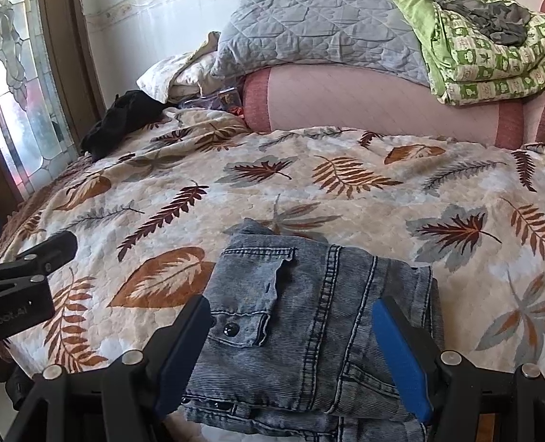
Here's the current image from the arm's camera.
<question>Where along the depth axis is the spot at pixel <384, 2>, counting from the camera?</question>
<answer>approximately 0.580 metres</answer>
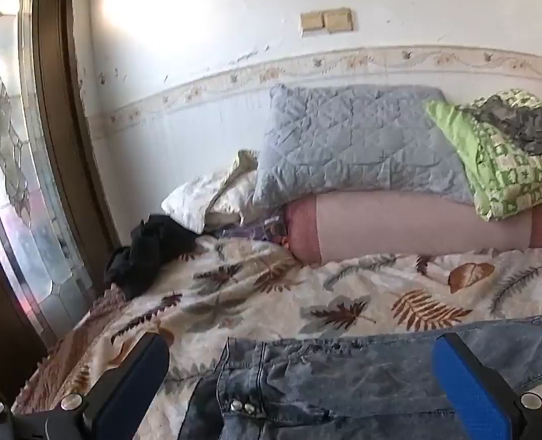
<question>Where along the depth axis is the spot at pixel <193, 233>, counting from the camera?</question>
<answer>approximately 0.958 metres</answer>
